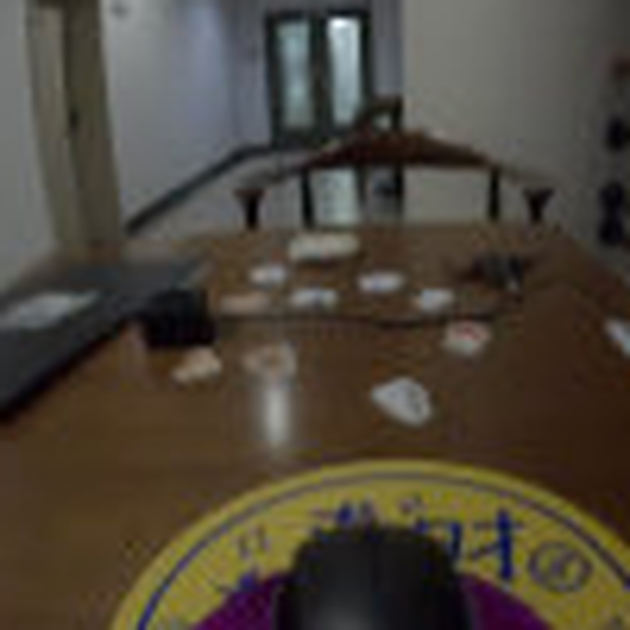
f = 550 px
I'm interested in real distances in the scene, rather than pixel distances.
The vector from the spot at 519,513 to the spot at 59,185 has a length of 3503 mm.
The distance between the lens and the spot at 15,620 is 185 mm.
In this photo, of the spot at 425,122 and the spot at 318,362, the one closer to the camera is the spot at 318,362.
